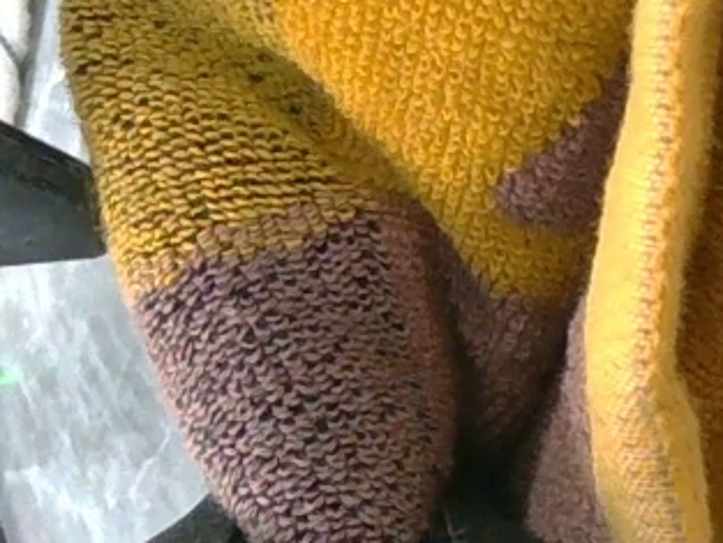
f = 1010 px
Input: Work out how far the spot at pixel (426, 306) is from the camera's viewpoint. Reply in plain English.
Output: The spot at pixel (426, 306) has a depth from the camera of 0.107 metres.
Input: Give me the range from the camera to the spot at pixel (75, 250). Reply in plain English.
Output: Measured from the camera, the spot at pixel (75, 250) is 0.123 metres away.
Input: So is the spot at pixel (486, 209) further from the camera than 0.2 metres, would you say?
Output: No
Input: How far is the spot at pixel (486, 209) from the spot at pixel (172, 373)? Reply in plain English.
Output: The spot at pixel (486, 209) and the spot at pixel (172, 373) are 0.038 metres apart.
